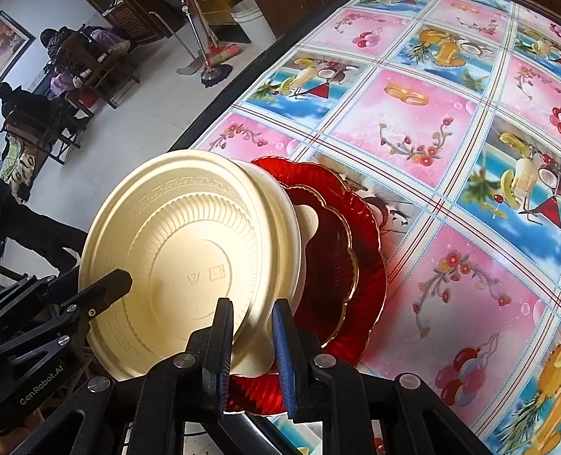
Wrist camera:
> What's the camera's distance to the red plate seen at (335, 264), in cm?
Roughly 20.0 cm.
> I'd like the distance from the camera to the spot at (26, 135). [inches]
Roughly 79.9 in.
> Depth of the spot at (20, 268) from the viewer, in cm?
Roughly 203.9 cm.
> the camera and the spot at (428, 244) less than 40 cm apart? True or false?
True.
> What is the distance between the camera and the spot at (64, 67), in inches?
Roughly 74.5 in.
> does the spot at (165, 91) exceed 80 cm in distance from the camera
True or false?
True.
